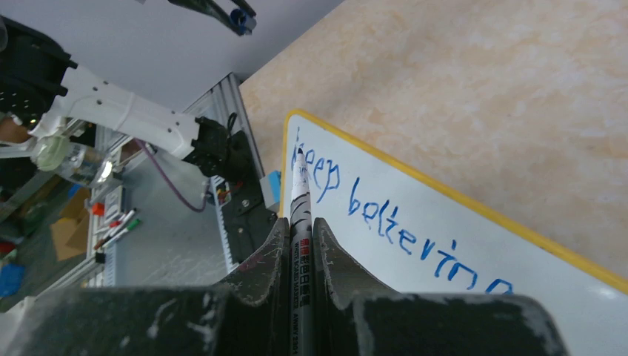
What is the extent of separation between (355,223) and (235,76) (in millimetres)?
650

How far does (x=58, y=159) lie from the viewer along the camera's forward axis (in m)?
0.87

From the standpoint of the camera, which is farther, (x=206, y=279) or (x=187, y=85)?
(x=187, y=85)

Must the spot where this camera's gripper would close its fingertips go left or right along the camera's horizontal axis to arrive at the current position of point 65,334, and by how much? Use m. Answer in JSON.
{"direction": "left", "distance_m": 0.021}

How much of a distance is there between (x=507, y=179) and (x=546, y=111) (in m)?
0.11

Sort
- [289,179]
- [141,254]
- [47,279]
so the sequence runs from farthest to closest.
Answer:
[47,279] > [141,254] > [289,179]

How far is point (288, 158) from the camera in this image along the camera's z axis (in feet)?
1.29

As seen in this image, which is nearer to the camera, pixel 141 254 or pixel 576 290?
pixel 576 290

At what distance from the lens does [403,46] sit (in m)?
0.58

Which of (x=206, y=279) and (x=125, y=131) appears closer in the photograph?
(x=125, y=131)

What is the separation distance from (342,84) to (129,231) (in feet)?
2.09

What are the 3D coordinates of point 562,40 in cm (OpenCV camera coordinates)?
(35.0, -19.8, 44.6)

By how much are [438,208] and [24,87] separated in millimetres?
487

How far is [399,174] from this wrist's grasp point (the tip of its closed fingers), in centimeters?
14.4

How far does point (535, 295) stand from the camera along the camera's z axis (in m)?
0.21

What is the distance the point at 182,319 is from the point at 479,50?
0.59 m

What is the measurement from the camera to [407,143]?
0.51 meters

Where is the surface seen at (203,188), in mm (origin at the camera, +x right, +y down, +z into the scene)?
(-249, 18, 719)

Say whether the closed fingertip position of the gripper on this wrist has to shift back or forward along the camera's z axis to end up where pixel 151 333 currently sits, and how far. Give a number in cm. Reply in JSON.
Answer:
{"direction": "back", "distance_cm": 11.7}

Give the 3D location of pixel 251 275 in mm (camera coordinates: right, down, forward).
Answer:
(-16, 24, 82)

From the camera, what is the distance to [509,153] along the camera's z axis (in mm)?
428

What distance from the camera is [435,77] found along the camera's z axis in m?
0.53

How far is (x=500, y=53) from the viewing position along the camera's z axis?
48.5 cm

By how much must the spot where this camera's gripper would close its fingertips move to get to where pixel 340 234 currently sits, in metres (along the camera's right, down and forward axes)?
(0.033, 0.039, 0.208)

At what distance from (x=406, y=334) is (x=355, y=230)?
12.08 inches

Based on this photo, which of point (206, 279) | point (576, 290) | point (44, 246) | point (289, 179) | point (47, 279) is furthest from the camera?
point (44, 246)

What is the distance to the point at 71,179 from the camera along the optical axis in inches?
37.19
